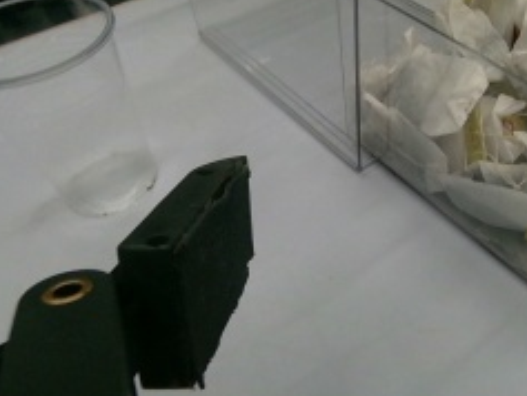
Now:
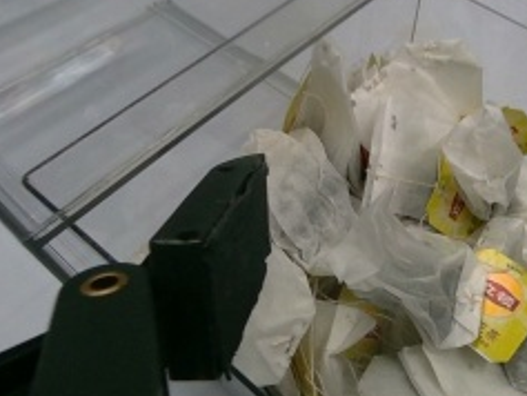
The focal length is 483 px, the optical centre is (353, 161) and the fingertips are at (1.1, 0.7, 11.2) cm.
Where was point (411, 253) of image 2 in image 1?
out of view
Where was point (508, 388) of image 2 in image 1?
out of view
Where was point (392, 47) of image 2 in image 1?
out of view
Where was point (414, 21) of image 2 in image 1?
out of view
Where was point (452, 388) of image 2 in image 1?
out of view
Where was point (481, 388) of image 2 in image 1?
out of view
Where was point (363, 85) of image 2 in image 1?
out of view
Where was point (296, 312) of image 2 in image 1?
[475, 84]
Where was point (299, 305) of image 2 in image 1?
[476, 81]
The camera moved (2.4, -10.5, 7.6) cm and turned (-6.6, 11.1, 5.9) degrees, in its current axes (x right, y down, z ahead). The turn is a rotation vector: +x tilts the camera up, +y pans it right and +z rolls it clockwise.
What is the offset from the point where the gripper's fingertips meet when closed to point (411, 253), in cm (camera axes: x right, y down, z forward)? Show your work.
In image 1: out of view, so can't triangulate
Depth by eye ≈ 14.0 cm
Right of the camera = (x - centre x) * depth / focal length = (411 - 353) * 14.0 / 483 = 1.7 cm
Down from the camera = (y - centre y) * depth / focal length = (253 - 161) * 14.0 / 483 = 2.7 cm
From the fingertips = (right, down, depth) - fingertips = (1.7, 2.7, 14.0) - (1.1, 0.7, 11.2) = (0.6, 2.0, 2.8) cm
Would closing now pinch that exact spot? no
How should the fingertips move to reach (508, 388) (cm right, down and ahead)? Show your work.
In image 1: out of view, so can't triangulate
Depth by eye ≈ 14.7 cm
Right of the camera = (x - centre x) * depth / focal length = (508 - 353) * 14.7 / 483 = 4.7 cm
Down from the camera = (y - centre y) * depth / focal length = (388 - 161) * 14.7 / 483 = 6.9 cm
From the fingertips = (right, down, depth) - fingertips = (4.7, 6.9, 14.7) - (1.1, 0.7, 11.2) = (3.6, 6.2, 3.5) cm
Would closing now pinch that exact spot? no
